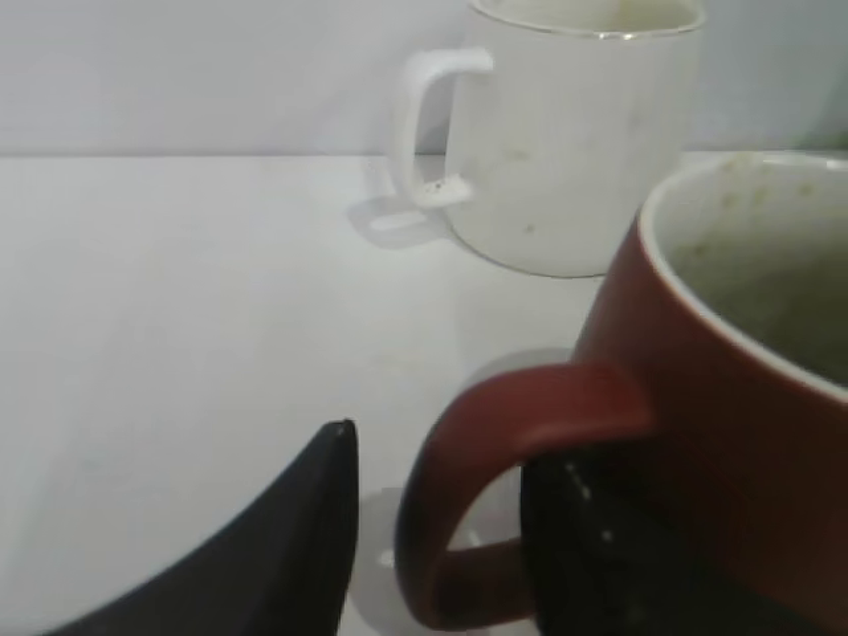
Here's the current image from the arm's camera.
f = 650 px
What is the distance between the camera and the red cup located at (741,437)? Report lengths in meters. Answer in a sentence. -> The camera's distance to the red cup located at (741,437) comes out to 0.083 meters.
Is the red cup located at (741,437) on the left or right of the gripper as seen in the photo? Answer in a sentence. -> The side of the gripper that the red cup located at (741,437) is on is the right.
Does the hand have to go higher or lower in its camera image to point at the red cup located at (741,437)? Answer in a sentence. -> To point straight at the red cup located at (741,437), the robot's hand shifts in its camera picture up.
